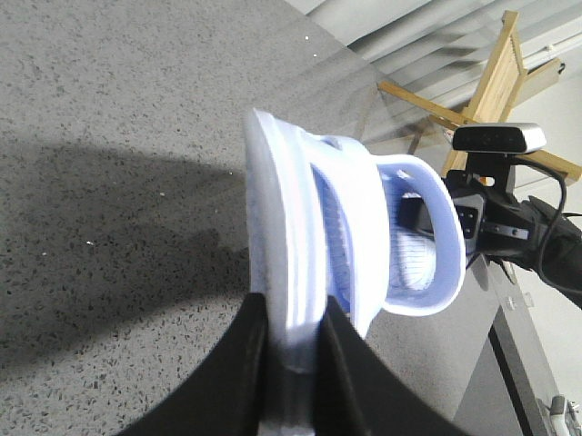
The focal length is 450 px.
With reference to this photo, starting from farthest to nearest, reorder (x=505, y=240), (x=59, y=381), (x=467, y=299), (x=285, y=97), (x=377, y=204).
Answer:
(x=467, y=299), (x=285, y=97), (x=505, y=240), (x=59, y=381), (x=377, y=204)

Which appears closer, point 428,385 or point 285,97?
point 285,97

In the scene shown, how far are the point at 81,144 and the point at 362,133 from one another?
21.35 inches

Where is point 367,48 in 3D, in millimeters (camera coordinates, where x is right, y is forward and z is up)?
(156, 919, 310)

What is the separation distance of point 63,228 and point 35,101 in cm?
7.3

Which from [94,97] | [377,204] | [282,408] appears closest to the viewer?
[282,408]

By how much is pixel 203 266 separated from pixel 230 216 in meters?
0.059

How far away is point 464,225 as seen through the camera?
1.151 ft

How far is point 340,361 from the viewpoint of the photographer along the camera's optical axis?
82mm

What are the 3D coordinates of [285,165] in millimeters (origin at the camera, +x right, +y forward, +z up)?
(-1, 112, 9)

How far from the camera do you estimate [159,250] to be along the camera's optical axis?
28.8cm

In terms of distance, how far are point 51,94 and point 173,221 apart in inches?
4.14

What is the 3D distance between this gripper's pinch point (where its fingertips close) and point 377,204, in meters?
0.071

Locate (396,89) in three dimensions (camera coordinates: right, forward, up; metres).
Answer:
(0.220, 0.940, 0.232)

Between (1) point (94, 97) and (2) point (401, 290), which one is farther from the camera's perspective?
(1) point (94, 97)

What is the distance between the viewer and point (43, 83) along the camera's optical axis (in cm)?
25.6

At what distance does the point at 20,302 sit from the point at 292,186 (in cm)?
16.5

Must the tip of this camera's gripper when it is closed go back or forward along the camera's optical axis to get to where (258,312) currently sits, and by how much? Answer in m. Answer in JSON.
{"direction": "back", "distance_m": 0.017}

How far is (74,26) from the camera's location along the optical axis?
288 mm

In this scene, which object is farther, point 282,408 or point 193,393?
point 282,408

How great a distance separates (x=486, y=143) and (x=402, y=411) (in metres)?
0.366

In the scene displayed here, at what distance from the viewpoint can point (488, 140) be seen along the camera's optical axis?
390 millimetres

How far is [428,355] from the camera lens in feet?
2.181

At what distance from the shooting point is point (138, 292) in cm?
26.4

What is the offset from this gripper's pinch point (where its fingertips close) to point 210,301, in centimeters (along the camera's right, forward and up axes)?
(-5.6, 19.6, -3.7)

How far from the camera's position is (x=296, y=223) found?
0.105 m

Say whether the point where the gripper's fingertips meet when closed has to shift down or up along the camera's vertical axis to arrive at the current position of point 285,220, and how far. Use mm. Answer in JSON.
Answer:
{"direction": "up", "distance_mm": 28}
